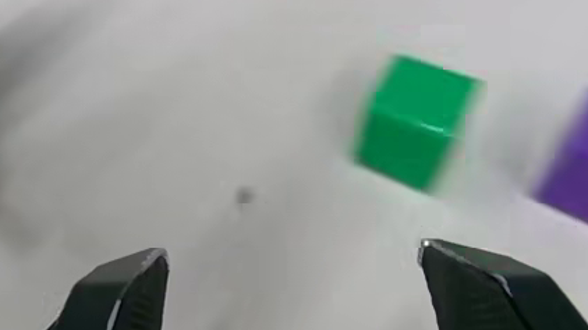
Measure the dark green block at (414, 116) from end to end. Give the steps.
True span ≈ 3.7 cm
Opposite edges: (388, 176), (437, 66)
Span in the image = √((437 - 388)² + (176 - 66)²) = 120 px
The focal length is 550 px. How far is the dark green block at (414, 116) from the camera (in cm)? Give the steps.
Depth = focal length · true span / span in the image = 550 · 3.7 / 120 = 17.0 cm
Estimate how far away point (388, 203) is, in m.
0.175
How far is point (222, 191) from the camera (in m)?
0.177
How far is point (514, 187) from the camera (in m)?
0.179
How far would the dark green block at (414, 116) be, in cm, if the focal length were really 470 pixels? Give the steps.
Depth = focal length · true span / span in the image = 470 · 3.7 / 120 = 14.5 cm
